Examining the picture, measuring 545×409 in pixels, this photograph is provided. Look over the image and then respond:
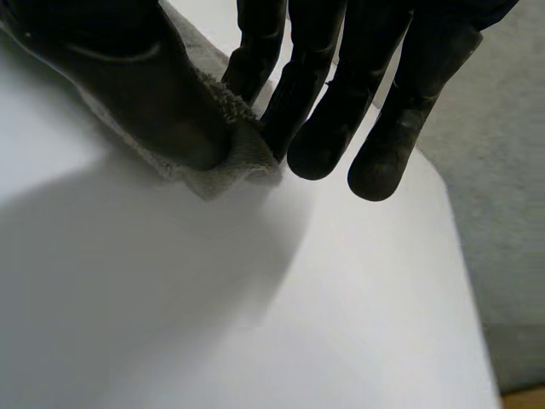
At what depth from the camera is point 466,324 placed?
0.988 feet

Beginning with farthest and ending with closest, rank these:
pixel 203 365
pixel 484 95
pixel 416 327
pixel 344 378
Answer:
1. pixel 484 95
2. pixel 416 327
3. pixel 344 378
4. pixel 203 365

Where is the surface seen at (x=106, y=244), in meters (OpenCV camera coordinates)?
(-0.061, 0.016, 0.125)

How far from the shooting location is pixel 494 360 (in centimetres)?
80.6

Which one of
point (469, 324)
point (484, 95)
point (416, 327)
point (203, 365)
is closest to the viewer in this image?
point (203, 365)

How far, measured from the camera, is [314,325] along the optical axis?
172mm

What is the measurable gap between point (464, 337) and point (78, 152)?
1.028 feet

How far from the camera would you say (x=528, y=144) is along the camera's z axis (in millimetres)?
572

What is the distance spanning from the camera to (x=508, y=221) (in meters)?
0.642

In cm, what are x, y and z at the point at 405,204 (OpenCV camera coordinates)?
(15.4, 0.4, 37.9)

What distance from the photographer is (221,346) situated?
0.431ft

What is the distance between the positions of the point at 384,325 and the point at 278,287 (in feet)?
0.290

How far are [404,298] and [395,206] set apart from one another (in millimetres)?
128

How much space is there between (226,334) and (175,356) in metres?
0.024

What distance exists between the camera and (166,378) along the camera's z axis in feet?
0.365

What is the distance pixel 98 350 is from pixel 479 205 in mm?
713

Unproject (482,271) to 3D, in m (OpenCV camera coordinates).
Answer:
(0.453, 0.148, 0.707)

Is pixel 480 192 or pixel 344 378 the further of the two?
pixel 480 192

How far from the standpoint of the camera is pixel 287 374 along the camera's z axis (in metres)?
0.145

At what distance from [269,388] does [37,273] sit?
0.096m

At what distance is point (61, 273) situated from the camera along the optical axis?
0.109 metres

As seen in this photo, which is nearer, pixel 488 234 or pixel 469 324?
pixel 469 324
